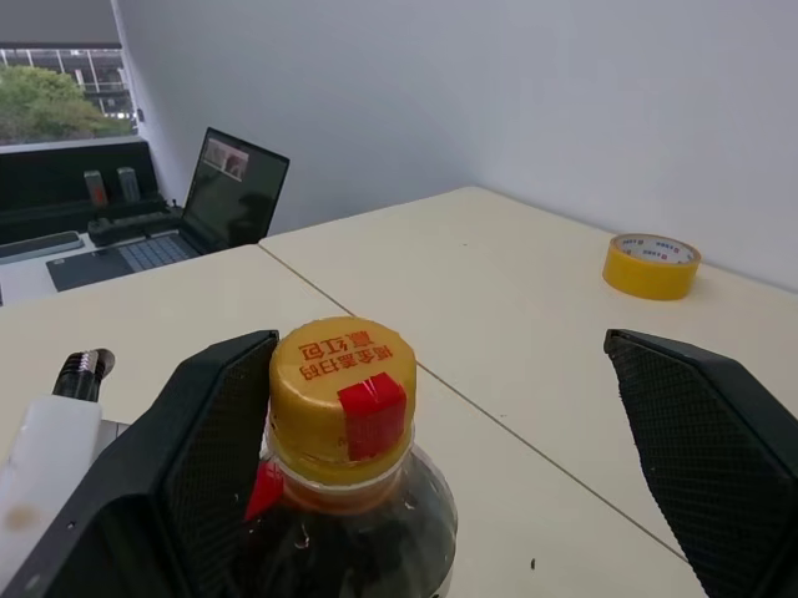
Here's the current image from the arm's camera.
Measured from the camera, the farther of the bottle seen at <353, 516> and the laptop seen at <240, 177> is the laptop.
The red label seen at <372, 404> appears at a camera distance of 8.2cm.
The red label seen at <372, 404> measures 1.1cm across.
